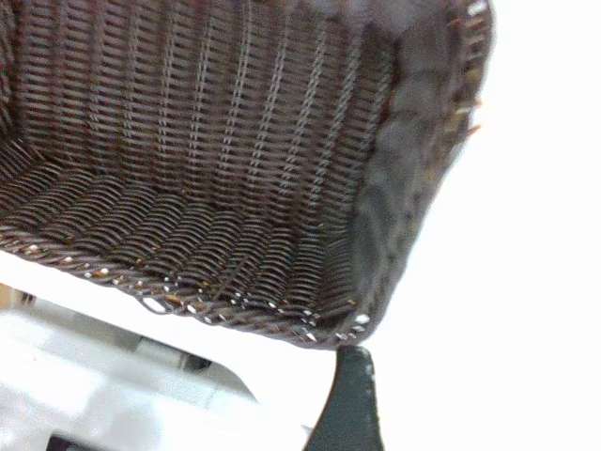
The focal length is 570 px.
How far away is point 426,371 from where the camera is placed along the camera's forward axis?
1.461ft

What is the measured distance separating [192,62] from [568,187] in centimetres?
26.5

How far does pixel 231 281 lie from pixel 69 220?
115mm

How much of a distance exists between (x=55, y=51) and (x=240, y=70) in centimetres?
13.1

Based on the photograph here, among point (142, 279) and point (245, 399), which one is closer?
point (142, 279)

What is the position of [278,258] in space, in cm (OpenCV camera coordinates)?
(-1.1, 1.8, 37.2)

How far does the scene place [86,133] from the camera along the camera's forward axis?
1.352 ft

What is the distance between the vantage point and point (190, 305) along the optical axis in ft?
1.05

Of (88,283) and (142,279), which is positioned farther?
(88,283)

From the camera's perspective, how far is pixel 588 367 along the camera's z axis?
16.80 inches

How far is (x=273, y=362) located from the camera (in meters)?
0.46

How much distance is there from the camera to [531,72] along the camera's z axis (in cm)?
36.6

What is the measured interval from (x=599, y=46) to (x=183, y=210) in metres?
0.29

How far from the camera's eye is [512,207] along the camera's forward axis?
39.6 cm

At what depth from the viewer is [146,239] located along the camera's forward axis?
0.36 m

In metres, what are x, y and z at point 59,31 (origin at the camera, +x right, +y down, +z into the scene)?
(-0.160, -0.135, 0.392)
